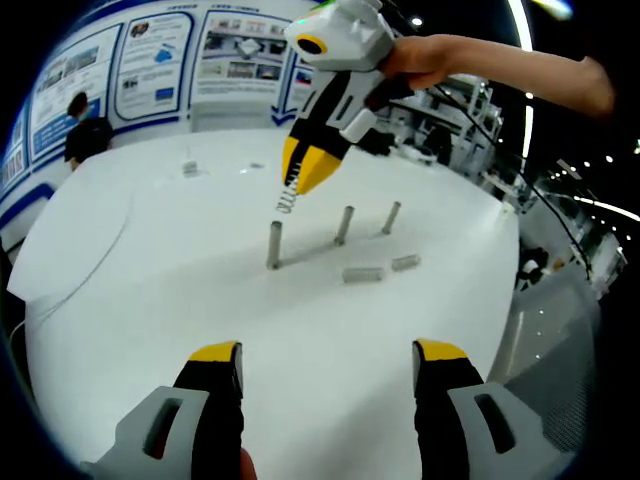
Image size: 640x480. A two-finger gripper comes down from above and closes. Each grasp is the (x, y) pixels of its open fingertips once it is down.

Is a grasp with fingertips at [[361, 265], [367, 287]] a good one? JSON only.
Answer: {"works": true}

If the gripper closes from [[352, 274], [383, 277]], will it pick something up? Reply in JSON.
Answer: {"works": false, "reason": "finger_hits_object"}

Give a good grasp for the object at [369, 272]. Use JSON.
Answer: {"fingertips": [[355, 259], [371, 294]]}

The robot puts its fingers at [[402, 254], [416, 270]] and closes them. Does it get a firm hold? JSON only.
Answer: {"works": true}

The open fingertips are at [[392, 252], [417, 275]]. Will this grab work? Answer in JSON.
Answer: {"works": true}

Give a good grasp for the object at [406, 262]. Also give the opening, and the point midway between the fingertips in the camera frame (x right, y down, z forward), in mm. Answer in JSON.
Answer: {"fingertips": [[398, 255], [411, 271]], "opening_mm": 33, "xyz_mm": [118, 26, 292]}

